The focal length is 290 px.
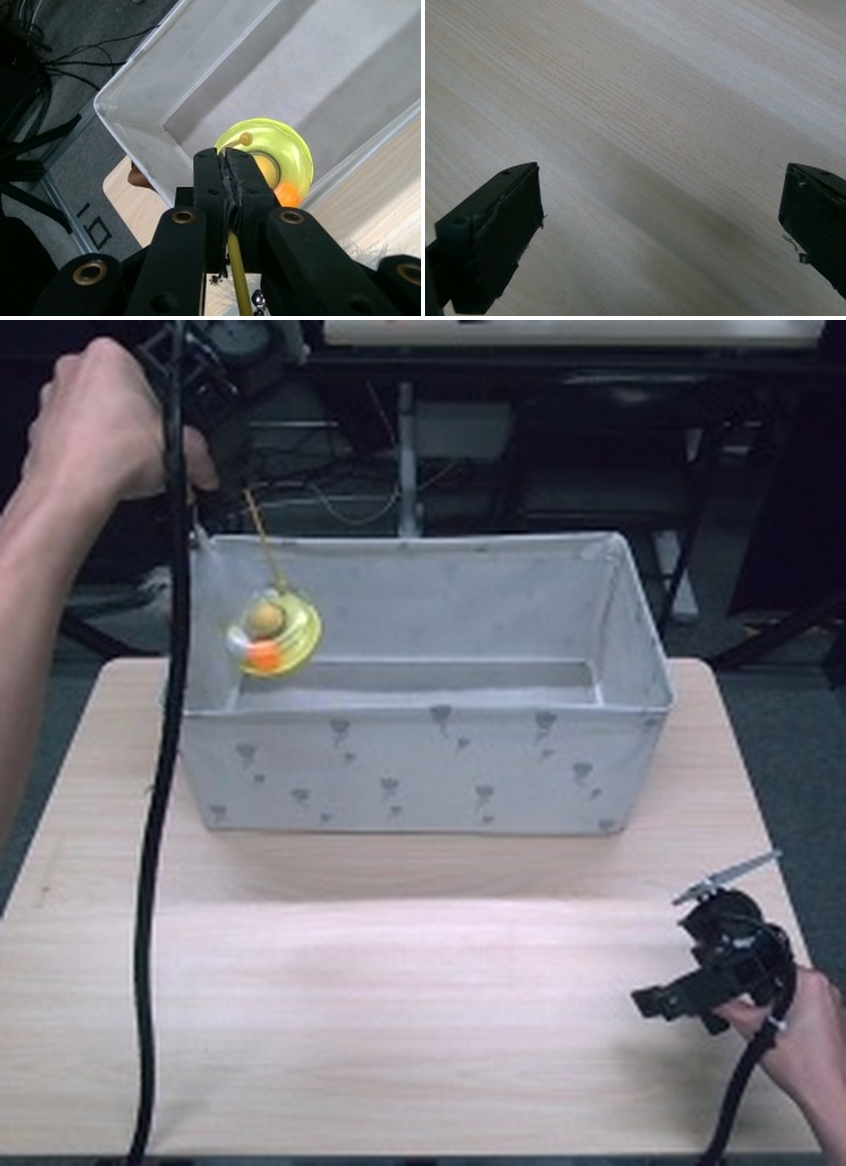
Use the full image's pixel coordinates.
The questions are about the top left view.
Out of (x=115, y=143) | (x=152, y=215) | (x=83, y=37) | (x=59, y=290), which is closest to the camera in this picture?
(x=59, y=290)

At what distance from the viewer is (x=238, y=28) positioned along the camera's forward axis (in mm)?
482

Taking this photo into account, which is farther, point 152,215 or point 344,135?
point 152,215

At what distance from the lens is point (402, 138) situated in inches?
16.70

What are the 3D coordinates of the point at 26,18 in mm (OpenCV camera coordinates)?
(-1053, -797, 1573)

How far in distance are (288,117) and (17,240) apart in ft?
4.209

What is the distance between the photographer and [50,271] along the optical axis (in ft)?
3.896

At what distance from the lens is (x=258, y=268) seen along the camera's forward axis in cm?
8.7

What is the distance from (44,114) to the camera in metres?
1.471

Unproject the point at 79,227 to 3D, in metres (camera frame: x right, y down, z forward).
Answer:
(-0.632, 0.333, 1.342)

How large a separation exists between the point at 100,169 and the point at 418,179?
4.010 ft

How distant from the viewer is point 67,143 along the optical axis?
1401 millimetres

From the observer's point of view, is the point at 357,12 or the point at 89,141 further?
the point at 89,141

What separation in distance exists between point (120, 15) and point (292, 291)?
1554mm

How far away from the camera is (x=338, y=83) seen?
0.451 metres

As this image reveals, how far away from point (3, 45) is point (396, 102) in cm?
171.0

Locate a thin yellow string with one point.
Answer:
(236, 260)

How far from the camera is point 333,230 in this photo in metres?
0.445
